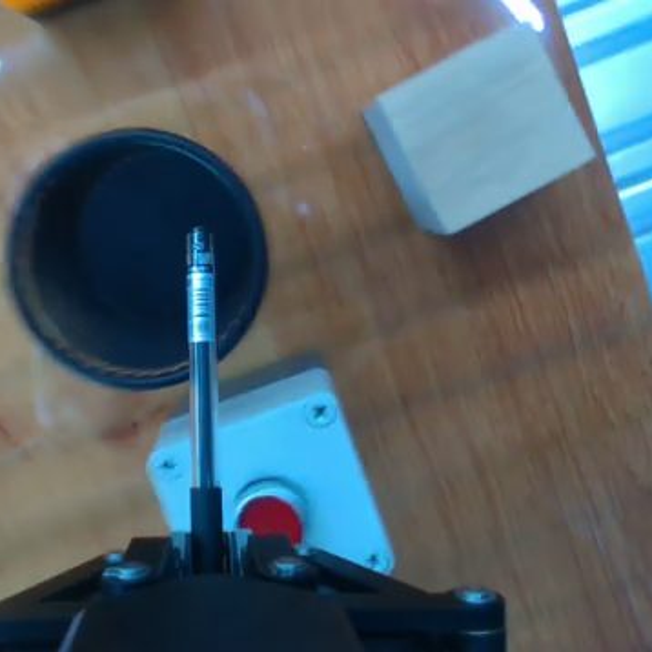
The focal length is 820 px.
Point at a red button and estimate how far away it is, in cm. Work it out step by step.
Pixel: (268, 518)
Edge pixels: (242, 510), (300, 525)
Size in pixels = √((300 − 242)² + (525 − 510)²) = 60 px
True size ≈ 2.1 cm
Distance from the camera = focal length × true size ÷ size in pixels = 820 × 2.1 ÷ 60 = 28.7 cm
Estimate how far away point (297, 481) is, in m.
0.301
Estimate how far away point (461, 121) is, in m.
0.301
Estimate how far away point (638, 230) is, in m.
0.364
